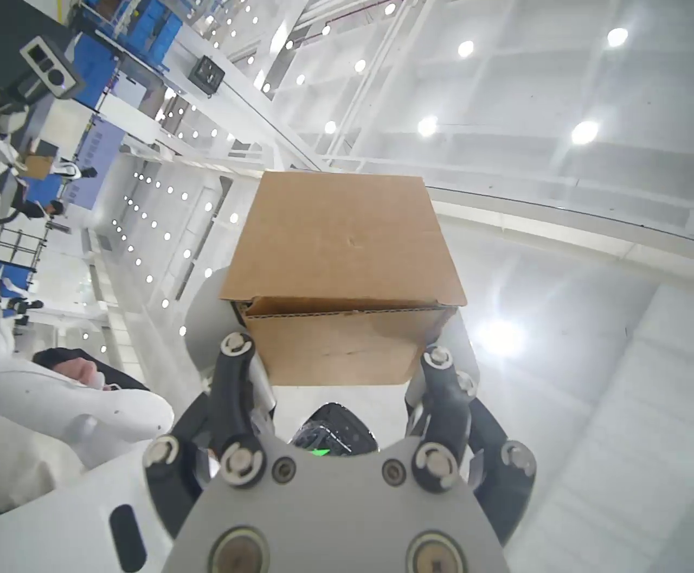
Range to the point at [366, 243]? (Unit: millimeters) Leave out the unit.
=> 104
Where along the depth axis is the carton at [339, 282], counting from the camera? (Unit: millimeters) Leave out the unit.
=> 91
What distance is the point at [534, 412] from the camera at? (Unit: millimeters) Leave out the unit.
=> 3530
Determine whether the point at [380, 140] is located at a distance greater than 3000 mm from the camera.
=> Yep
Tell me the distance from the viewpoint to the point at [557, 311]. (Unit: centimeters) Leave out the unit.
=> 413.4
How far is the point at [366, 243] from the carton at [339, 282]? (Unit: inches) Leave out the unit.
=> 0.9
